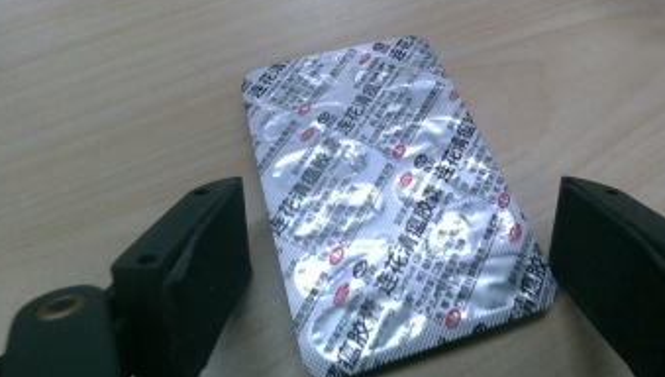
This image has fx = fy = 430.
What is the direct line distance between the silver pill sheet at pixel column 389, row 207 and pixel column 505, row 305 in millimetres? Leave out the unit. 34
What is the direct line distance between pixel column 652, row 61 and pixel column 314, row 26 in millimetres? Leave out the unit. 110
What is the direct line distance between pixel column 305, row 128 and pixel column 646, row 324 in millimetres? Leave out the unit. 84
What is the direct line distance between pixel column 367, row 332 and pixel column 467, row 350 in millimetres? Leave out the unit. 24
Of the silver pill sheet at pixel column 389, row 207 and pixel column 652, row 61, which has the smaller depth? silver pill sheet at pixel column 389, row 207
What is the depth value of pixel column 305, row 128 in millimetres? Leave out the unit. 114
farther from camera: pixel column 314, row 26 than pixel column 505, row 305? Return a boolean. True
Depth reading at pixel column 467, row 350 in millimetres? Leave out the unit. 94
